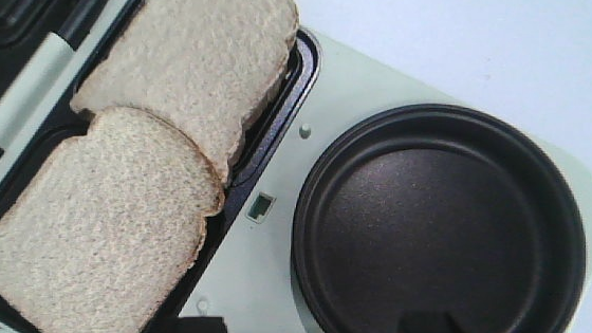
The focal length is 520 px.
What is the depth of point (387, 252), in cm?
31.0
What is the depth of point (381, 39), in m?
0.403
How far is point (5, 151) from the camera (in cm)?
32.5
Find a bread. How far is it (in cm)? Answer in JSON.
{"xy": [200, 57], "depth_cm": 32.2}
